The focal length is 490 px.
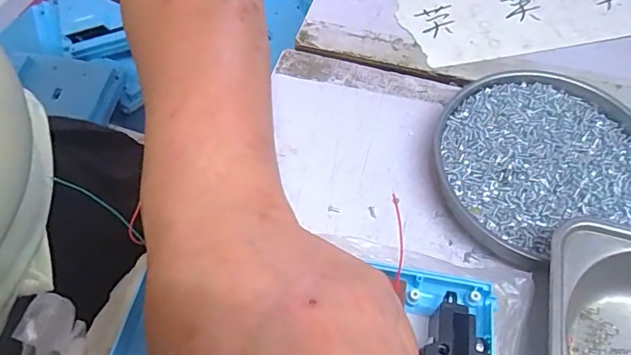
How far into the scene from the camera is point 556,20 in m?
0.371

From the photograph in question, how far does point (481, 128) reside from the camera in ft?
1.017

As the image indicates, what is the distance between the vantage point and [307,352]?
0.458 ft

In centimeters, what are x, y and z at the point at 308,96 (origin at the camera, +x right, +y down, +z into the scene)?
(-0.4, -5.9, 35.0)

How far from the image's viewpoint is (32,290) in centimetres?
30.6

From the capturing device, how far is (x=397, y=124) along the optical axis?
33.0 centimetres

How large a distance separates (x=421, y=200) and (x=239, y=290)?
0.170 meters

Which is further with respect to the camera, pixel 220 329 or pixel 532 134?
pixel 532 134

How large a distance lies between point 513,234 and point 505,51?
0.154 metres

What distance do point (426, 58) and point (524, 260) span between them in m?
0.168

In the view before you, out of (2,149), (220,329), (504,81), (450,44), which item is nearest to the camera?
(220,329)

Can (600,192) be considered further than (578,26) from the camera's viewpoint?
No

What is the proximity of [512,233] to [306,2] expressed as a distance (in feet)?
2.018

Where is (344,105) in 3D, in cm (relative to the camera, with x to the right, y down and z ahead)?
(2.1, -5.1, 34.4)

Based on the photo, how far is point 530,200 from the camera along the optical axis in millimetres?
289

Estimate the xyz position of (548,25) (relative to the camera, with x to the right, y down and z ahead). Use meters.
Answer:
(0.184, -0.120, 0.368)

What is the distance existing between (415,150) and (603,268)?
0.126 m

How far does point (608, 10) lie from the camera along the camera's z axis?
37.3cm

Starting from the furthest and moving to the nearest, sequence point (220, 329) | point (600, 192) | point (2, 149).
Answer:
1. point (600, 192)
2. point (2, 149)
3. point (220, 329)

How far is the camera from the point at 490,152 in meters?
0.305

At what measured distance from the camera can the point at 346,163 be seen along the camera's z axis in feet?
1.041

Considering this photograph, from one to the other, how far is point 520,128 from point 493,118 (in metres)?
0.020
